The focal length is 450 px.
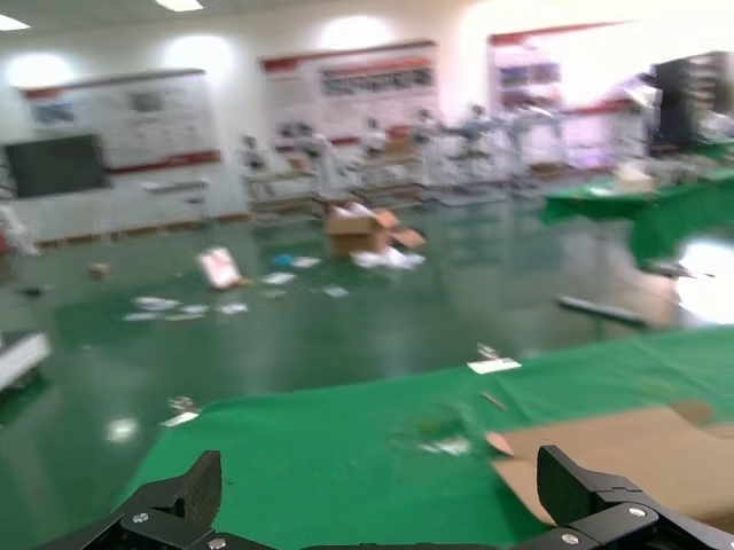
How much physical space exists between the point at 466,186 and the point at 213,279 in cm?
421.6

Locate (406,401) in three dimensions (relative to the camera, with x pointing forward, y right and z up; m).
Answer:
(0.703, 0.066, -0.201)

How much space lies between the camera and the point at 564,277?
131.97 inches

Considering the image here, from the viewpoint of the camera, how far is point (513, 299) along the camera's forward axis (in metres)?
3.070

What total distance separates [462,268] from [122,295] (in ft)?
10.380

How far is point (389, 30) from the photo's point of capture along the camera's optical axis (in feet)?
20.933

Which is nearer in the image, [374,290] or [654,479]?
[654,479]

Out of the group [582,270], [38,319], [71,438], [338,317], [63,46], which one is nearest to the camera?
[71,438]

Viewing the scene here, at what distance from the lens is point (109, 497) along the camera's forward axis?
1.701 m

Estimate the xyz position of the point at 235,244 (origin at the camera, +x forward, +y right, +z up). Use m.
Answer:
(5.735, -1.635, 0.361)

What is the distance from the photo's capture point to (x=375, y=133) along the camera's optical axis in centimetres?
653.8

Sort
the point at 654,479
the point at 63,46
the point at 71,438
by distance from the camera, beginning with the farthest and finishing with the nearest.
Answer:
the point at 63,46 > the point at 71,438 > the point at 654,479

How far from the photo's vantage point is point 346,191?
21.697ft

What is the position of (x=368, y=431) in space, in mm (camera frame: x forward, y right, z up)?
(644, 7, -227)

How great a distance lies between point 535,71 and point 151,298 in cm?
597.5

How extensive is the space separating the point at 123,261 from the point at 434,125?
14.671ft

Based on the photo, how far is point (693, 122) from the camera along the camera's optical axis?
2.276 metres

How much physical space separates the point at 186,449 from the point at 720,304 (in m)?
3.051

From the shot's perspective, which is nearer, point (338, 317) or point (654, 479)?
point (654, 479)

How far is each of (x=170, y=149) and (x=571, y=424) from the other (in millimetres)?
6925

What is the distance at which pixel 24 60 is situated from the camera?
6.075m

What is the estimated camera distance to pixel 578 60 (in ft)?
21.227

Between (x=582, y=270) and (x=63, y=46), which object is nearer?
(x=582, y=270)
